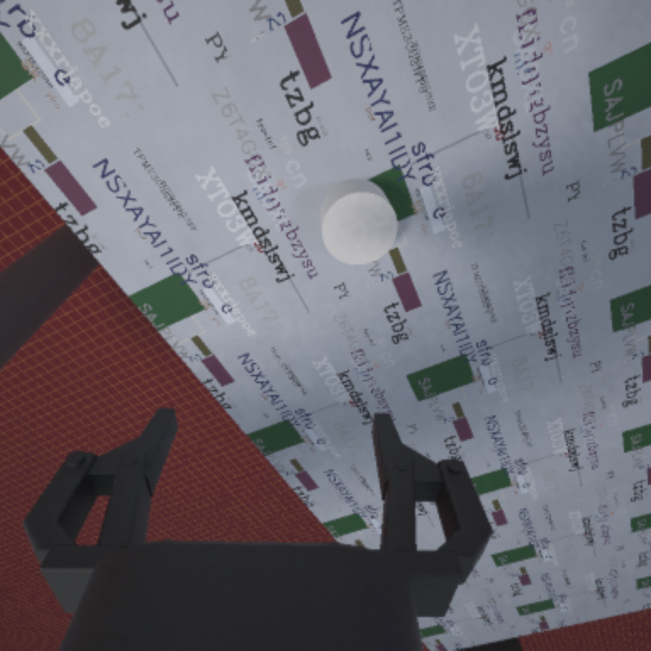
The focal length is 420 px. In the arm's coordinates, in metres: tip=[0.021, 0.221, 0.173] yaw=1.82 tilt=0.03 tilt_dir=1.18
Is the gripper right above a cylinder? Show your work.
Cylinder: pixel (358, 222)
Spot straight below the gripper: (291, 202)
Gap right in the image ≈ 0.051 m
Gap up in the image ≈ -0.002 m
Image right, in the arm's axes = (cos(yaw), sin(yaw)) = (cos(1.82), sin(1.82)) = (-0.247, 0.969)
Image up, in the arm's axes = (-sin(yaw), cos(yaw)) = (-0.969, -0.247)
Move = gap right × image right + gap up × image up = 0.051 × (-0.247, 0.969) + (-0.002) × (-0.969, -0.247) = (-0.011, 0.050) m
Goal = tip + move = (0.021, 0.221) + (-0.011, 0.050) = (0.010, 0.271) m
Length of the move = √((-0.011)² + 0.050²) = 0.051 m
Lined up (within 0.02 m)? 0.051 ≥ 0.02, so no
